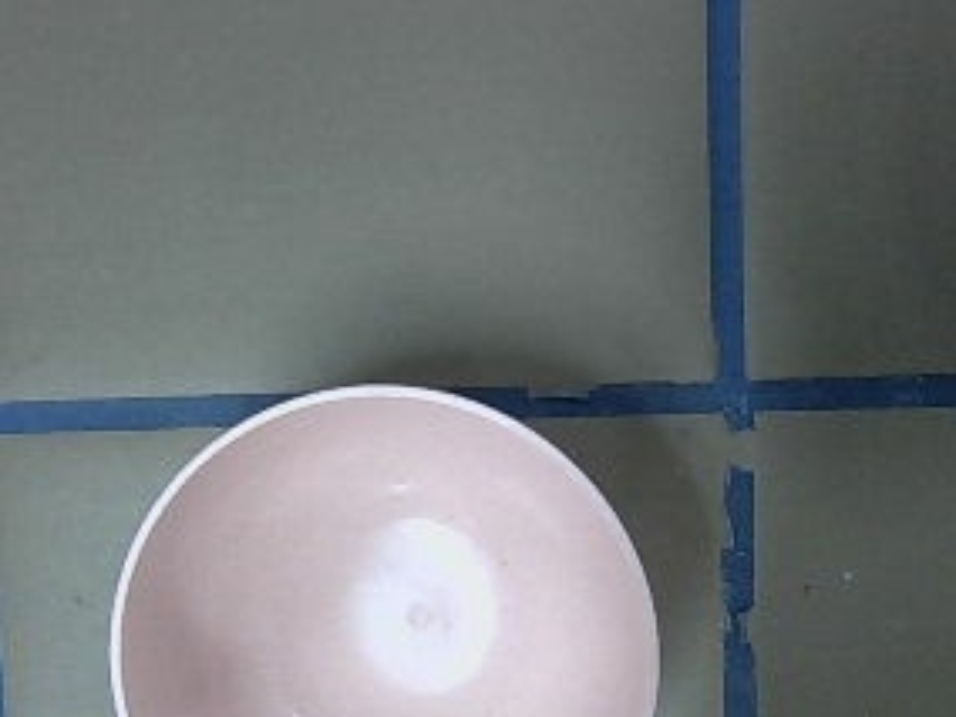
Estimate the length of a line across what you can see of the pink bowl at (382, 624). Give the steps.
True span ~ 14.7 cm
Opposite edges: (112, 656), (658, 656)
Span in pixels = 658 - 112 = 546 px
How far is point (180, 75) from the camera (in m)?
0.46
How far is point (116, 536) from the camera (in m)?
0.48
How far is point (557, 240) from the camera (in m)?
0.46
